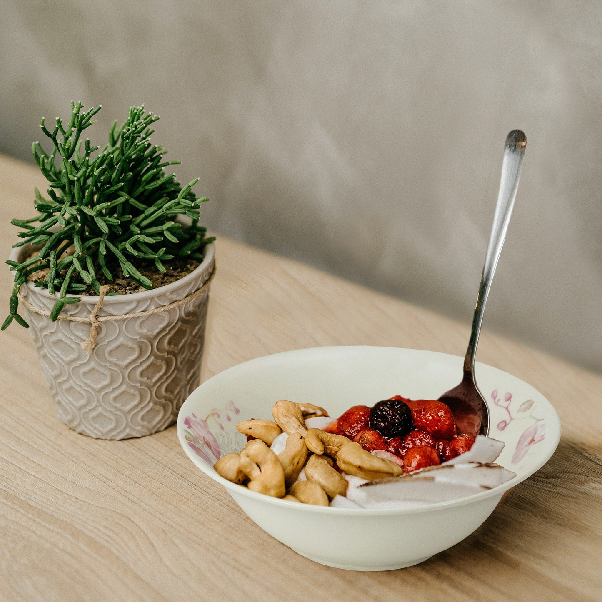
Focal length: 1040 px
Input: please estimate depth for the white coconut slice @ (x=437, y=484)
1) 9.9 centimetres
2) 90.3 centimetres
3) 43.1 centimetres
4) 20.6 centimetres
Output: 3
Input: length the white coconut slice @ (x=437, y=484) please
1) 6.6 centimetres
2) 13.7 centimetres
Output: 1
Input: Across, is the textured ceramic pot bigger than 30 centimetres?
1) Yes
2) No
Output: 2
